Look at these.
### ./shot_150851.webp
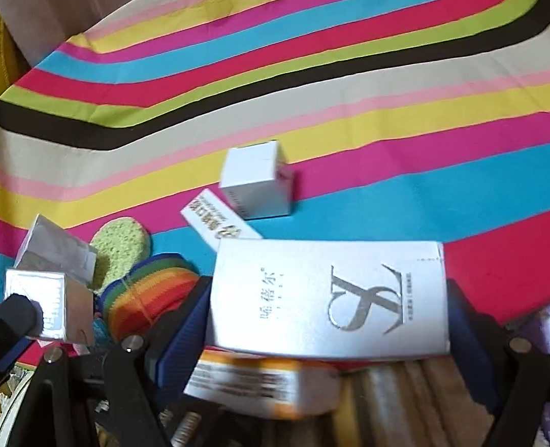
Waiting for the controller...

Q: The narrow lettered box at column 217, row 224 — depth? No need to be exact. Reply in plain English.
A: Relative to the camera, the narrow lettered box at column 217, row 224 sits at a depth of 0.23 metres.
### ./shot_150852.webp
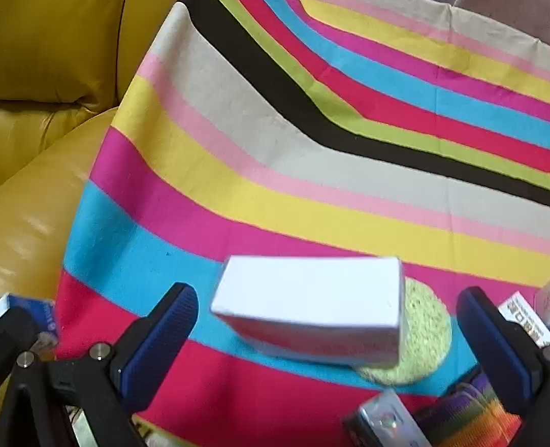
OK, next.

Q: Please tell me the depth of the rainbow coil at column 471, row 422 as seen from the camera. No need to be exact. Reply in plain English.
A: The camera sees the rainbow coil at column 471, row 422 at a depth of 0.12 metres.
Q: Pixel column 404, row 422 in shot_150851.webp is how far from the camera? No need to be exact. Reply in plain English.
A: Relative to the camera, pixel column 404, row 422 in shot_150851.webp sits at a depth of 0.12 metres.
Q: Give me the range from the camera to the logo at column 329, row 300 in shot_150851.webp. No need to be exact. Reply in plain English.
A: Seen from the camera, the logo at column 329, row 300 in shot_150851.webp lies at a depth of 0.10 metres.
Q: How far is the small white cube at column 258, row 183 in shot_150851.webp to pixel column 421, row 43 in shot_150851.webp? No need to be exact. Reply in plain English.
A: The Euclidean distance from the small white cube at column 258, row 183 in shot_150851.webp to pixel column 421, row 43 in shot_150851.webp measures 0.31 metres.
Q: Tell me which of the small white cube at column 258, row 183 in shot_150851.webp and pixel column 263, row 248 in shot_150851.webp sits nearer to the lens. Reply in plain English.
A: Between the small white cube at column 258, row 183 in shot_150851.webp and pixel column 263, row 248 in shot_150851.webp, the lens is nearest to pixel column 263, row 248 in shot_150851.webp.
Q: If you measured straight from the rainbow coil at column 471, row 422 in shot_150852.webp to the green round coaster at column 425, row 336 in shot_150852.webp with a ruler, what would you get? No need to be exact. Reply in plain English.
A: Measured in 3D, the distance from the rainbow coil at column 471, row 422 in shot_150852.webp to the green round coaster at column 425, row 336 in shot_150852.webp is 0.07 metres.
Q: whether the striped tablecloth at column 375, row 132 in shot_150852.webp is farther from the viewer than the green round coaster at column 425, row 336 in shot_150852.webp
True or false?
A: true
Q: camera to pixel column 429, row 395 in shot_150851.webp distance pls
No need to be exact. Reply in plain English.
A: Along the camera's viewing axis, pixel column 429, row 395 in shot_150851.webp is 0.13 metres out.
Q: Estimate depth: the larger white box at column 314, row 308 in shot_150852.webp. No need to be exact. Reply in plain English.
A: Seen from the camera, the larger white box at column 314, row 308 in shot_150852.webp lies at a depth of 0.13 metres.
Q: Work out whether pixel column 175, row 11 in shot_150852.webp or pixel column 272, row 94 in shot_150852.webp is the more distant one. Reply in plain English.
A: Between pixel column 175, row 11 in shot_150852.webp and pixel column 272, row 94 in shot_150852.webp, the greater distance from the camera belongs to pixel column 272, row 94 in shot_150852.webp.
